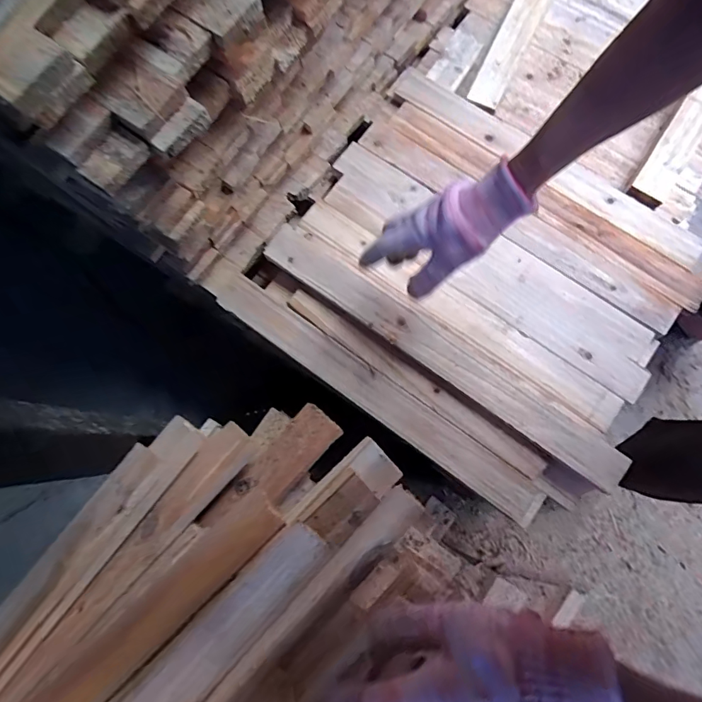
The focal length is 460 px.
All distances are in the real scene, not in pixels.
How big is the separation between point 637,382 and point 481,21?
64.2 centimetres

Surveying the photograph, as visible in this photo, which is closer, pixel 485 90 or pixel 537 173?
pixel 537 173

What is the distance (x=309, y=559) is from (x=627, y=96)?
0.45 m

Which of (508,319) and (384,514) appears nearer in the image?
(384,514)

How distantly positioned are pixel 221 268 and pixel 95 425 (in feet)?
0.94

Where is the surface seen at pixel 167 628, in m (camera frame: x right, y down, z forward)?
(-0.160, 0.243, 0.407)

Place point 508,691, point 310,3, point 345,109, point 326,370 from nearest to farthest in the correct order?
point 508,691
point 310,3
point 326,370
point 345,109

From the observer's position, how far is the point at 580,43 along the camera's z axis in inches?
30.83

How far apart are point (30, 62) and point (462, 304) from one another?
1.647ft

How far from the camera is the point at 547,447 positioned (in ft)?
1.87

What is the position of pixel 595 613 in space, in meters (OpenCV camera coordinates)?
(0.442, 0.474, 0.839)

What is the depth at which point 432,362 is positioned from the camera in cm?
59.8

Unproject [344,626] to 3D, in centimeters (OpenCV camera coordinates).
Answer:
(-0.6, 23.2, 39.0)

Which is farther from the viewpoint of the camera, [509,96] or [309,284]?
[509,96]

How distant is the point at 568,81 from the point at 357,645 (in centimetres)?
86.1

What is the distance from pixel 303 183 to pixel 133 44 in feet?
1.06

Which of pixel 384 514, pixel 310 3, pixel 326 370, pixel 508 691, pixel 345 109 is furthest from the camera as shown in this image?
pixel 345 109

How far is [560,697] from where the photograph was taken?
0.25 m

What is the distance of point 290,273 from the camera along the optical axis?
63.3cm

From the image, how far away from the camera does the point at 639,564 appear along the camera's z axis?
85.6 cm

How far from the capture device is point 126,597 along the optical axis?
44.0cm

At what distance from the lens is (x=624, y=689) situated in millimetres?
244

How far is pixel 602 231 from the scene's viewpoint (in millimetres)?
653
